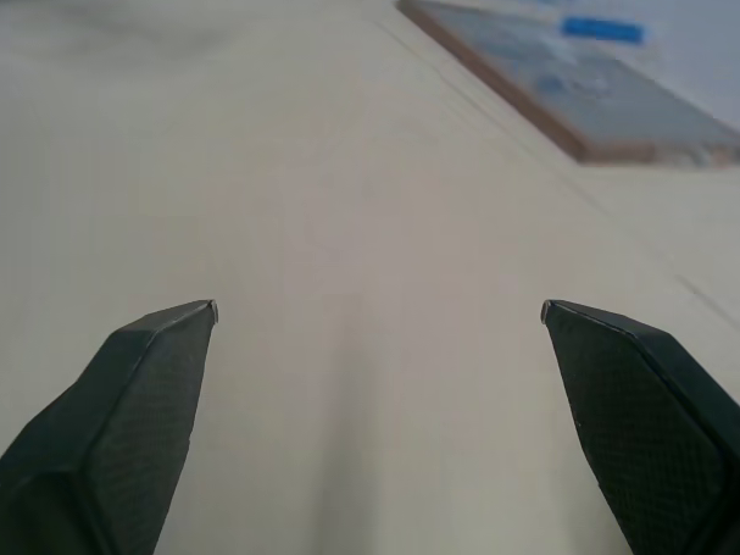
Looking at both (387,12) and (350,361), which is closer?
(350,361)

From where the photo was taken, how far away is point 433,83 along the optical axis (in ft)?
1.429

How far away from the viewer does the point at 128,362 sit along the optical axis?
2.60 inches

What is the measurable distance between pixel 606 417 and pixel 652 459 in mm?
12

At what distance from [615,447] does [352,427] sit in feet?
0.396

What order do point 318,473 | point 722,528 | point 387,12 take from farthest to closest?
point 387,12 → point 318,473 → point 722,528

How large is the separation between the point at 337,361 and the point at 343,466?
4.4 centimetres

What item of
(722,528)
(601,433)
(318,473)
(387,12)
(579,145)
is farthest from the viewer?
(387,12)

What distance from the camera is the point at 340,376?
0.197 meters

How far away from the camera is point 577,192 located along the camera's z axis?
35.6 centimetres

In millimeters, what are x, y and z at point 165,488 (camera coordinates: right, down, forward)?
(-32, 33, 73)

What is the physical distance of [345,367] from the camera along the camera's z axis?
20.1cm

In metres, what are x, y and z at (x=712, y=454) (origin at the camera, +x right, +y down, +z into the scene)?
(0.041, 0.021, 0.059)

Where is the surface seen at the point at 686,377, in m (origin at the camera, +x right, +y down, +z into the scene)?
(0.043, 0.014, 0.067)

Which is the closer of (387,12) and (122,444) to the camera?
(122,444)

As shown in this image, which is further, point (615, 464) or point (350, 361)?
point (350, 361)

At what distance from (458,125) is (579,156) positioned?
0.109 m

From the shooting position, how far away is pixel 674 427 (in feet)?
0.210

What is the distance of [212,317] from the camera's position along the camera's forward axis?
0.102 metres

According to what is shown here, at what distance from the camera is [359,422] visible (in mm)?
186

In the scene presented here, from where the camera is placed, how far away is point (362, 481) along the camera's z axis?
171 millimetres

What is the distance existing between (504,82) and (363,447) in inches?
15.80

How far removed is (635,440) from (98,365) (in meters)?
0.079
